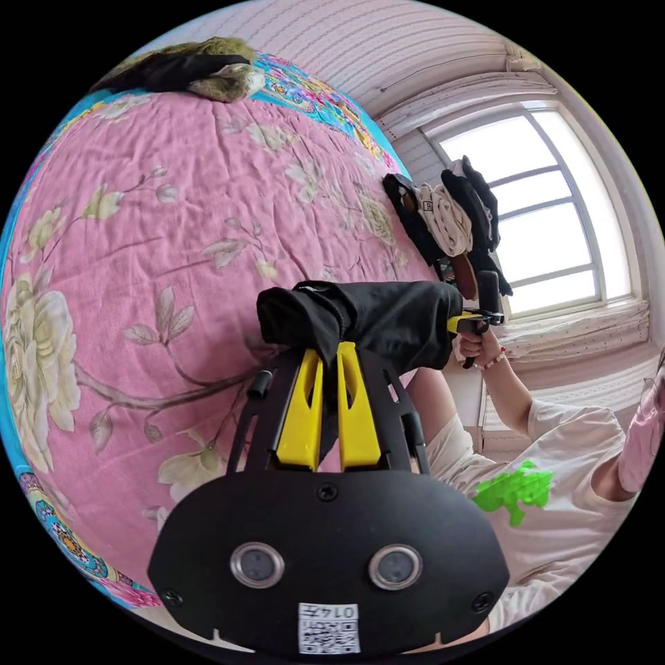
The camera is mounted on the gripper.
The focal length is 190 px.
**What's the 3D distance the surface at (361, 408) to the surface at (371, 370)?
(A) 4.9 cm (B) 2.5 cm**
B

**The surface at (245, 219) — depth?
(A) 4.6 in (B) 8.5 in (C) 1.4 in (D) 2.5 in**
B

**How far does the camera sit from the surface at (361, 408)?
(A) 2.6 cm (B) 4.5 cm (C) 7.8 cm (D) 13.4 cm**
C

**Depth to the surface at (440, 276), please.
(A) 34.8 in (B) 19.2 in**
A

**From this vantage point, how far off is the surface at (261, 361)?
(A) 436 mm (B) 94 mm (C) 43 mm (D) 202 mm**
D

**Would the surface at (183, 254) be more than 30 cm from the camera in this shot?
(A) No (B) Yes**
A

